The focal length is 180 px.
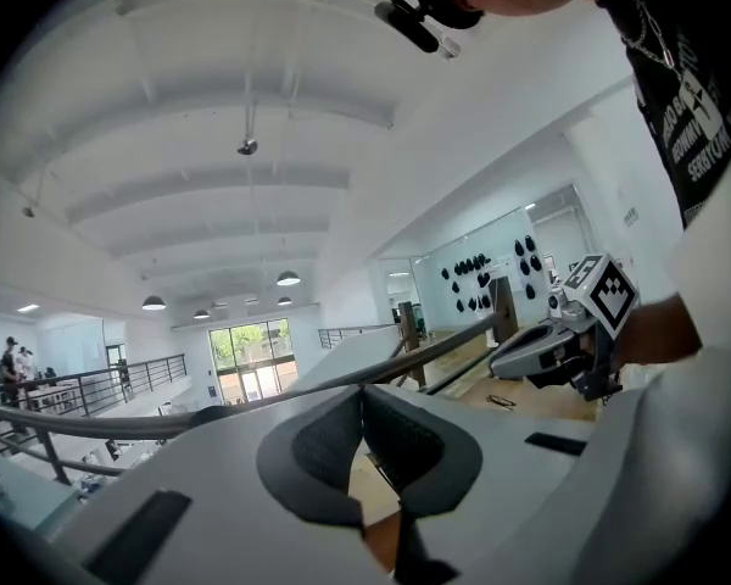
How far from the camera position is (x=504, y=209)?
254.5 cm

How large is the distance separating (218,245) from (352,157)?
3578 millimetres

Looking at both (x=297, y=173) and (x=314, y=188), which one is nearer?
(x=297, y=173)

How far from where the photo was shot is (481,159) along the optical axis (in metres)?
1.188

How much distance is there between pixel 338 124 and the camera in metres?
1.929

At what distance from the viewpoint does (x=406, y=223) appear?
2.132m

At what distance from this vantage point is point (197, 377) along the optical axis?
4880 mm

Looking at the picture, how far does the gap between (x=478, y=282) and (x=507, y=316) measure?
228.8 cm

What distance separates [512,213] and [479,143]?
6.620 ft

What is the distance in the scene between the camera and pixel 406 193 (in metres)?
2.034

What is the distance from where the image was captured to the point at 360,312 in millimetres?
4061

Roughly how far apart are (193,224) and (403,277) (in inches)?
187.63

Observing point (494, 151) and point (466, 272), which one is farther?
point (466, 272)

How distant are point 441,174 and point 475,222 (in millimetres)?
2000

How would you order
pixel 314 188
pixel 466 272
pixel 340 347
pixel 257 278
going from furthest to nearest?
pixel 257 278, pixel 466 272, pixel 314 188, pixel 340 347

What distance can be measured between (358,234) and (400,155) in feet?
4.903

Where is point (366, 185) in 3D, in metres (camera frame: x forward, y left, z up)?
(2.714, -0.018, 1.711)

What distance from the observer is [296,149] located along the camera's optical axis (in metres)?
2.186

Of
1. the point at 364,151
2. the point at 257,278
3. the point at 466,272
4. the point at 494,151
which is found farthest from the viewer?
the point at 257,278

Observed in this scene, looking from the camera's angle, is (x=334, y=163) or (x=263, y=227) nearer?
(x=334, y=163)

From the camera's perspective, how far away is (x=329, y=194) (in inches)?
134.80

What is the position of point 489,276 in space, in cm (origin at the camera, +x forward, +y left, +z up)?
(306.2, -229.1, 31.1)

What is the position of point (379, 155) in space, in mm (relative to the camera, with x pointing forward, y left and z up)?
(2292, -213, 1970)
